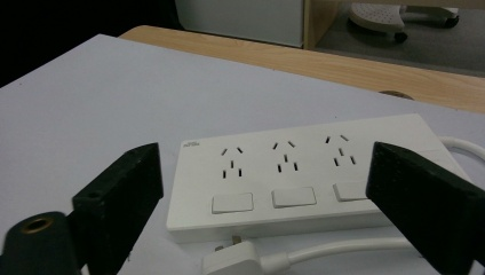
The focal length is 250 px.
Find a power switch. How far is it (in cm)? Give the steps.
Pixel: (295, 197)
Opposite edges: (272, 199), (313, 196)
Apparent size = sqrt((313 - 272)^2 + (199 - 196)^2) = 41 px
Real size: about 2.9 cm
Distance = focal length * real size / apparent size = 250 * 2.9 / 41 = 17.7 cm
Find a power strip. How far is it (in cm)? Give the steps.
Pixel: (273, 182)
Opposite edges: (309, 126), (321, 230)
Apparent size = sqrt((321 - 309)^2 + (230 - 126)^2) = 105 px
Real size: about 8.6 cm
Distance = focal length * real size / apparent size = 250 * 8.6 / 105 = 20.5 cm
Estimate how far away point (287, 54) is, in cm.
39.7
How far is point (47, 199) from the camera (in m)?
0.237
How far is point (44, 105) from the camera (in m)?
0.356
